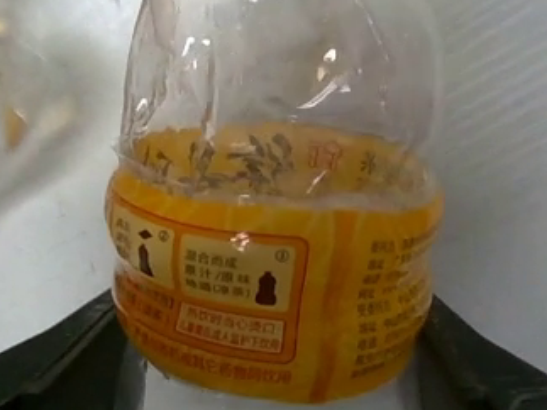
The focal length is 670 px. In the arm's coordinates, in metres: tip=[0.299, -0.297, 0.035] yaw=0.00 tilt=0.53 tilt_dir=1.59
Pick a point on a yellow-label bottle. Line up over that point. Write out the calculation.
Yellow-label bottle: pixel (273, 200)
Spot straight below the gripper: (273, 298)
Offset right in the picture ≈ 0.002 m
Offset up in the picture ≈ 0.036 m
Picture right, in the arm's axes = (cos(yaw), sin(yaw)) = (cos(0.00), sin(0.00)) = (1.000, 0.000)
Picture up, in the arm's axes = (-sin(yaw), cos(yaw)) = (0.000, 1.000)
Move = offset right × picture right + offset up × picture up = 0.002 × (1.000, 0.000) + 0.036 × (0.000, 1.000) = (0.002, 0.036) m
Goal = tip + move = (0.299, -0.297) + (0.002, 0.036) = (0.301, -0.261) m
Length of the move = √(0.002² + 0.036²) = 0.036 m
Lined up before the move (within 0.02 m)? 0.036 ≥ 0.02, so no
